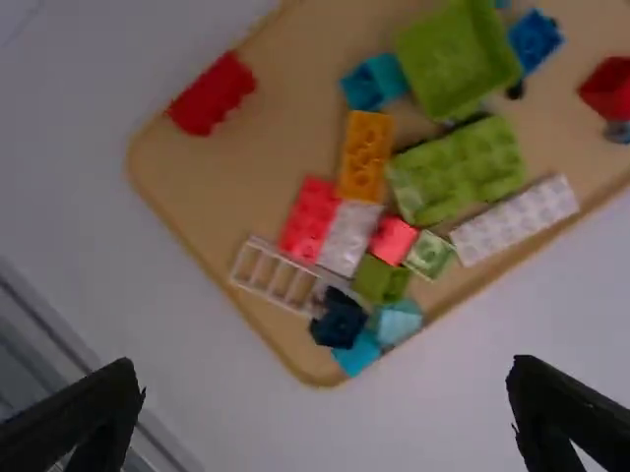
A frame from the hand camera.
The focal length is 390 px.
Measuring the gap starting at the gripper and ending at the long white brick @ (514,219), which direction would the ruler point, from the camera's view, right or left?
right
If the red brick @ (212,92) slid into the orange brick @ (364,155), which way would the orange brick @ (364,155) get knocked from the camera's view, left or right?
right
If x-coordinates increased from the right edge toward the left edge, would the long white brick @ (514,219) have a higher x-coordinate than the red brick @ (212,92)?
no
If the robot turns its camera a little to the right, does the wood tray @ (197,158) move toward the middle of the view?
no
